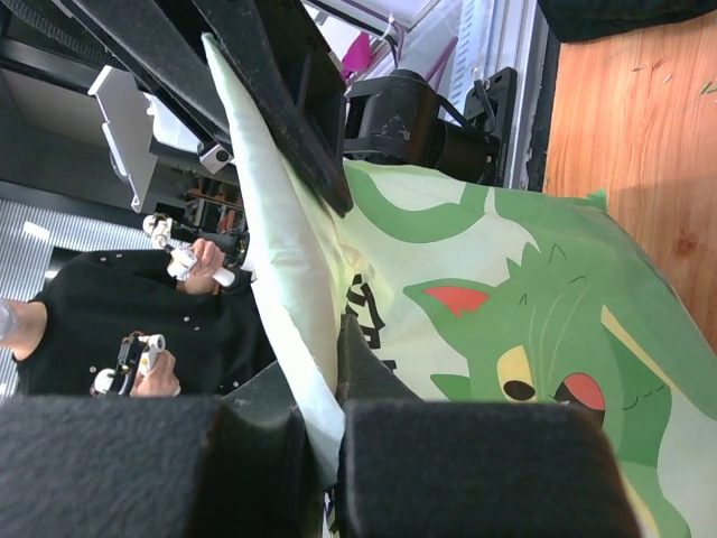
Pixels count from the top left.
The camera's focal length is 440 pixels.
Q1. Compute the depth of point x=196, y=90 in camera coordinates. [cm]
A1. 14.5 cm.

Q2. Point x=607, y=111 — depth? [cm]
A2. 32.3 cm.

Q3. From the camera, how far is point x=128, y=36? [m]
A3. 0.144 m.

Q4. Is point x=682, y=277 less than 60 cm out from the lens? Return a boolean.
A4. True

